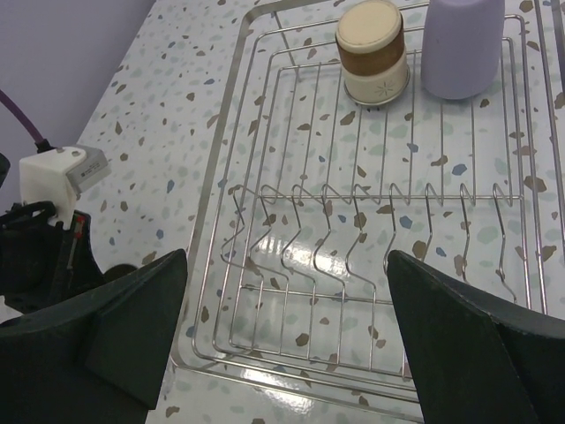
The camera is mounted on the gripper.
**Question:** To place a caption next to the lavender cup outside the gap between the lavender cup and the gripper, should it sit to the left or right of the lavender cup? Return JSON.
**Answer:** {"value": "right"}

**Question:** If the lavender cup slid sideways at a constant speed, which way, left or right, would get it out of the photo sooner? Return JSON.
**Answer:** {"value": "right"}

